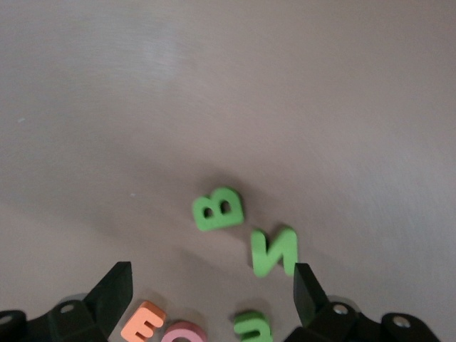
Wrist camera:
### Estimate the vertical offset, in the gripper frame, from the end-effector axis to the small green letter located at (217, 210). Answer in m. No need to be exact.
0.04 up

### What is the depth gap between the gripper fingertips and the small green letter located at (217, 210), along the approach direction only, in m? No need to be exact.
0.02

